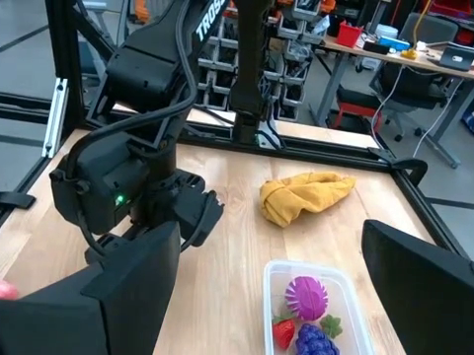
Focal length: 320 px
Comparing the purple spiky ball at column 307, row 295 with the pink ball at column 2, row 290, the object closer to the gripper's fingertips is the purple spiky ball.
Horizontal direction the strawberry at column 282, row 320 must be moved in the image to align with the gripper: left.
